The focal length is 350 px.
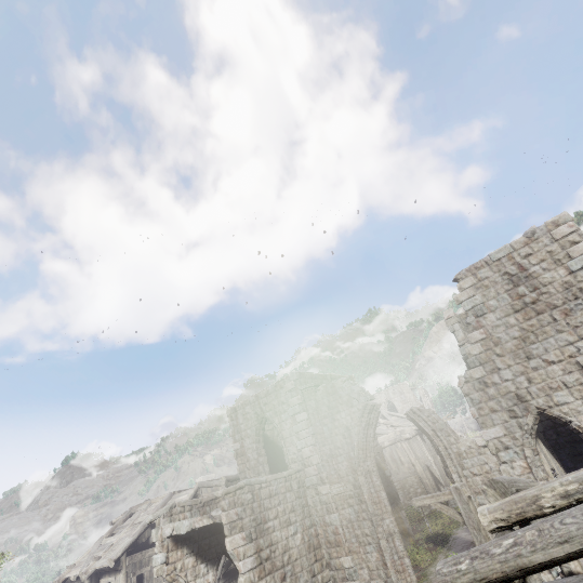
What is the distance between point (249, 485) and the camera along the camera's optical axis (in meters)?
13.9

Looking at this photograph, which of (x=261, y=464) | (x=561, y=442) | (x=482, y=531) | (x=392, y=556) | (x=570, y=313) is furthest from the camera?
(x=261, y=464)

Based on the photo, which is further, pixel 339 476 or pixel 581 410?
pixel 339 476

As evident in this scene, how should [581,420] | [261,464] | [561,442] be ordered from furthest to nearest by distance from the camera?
[261,464] → [561,442] → [581,420]

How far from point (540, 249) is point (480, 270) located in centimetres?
200

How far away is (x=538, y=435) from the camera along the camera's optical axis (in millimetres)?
12260

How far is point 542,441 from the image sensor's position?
12171 millimetres

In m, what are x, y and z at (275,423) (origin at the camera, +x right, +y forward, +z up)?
(-0.88, 18.15, -7.17)

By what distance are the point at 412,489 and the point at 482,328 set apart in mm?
17097

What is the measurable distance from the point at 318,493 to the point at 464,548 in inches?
294

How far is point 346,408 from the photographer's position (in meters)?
16.2

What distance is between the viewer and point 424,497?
8.95 m

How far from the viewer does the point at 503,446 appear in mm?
11967

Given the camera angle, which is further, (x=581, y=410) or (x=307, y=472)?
(x=307, y=472)

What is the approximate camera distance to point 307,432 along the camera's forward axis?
16684 millimetres

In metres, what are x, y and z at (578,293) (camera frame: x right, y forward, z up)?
(9.57, 11.75, -0.14)

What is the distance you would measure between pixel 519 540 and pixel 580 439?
49.4 feet

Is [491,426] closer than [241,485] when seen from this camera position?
Yes

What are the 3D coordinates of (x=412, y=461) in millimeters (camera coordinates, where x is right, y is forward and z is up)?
(8904, 24883, -12618)

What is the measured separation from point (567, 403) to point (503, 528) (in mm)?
7528

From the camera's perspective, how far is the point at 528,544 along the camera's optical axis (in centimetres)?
387

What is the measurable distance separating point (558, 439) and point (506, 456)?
224 inches

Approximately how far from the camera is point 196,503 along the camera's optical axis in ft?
49.5
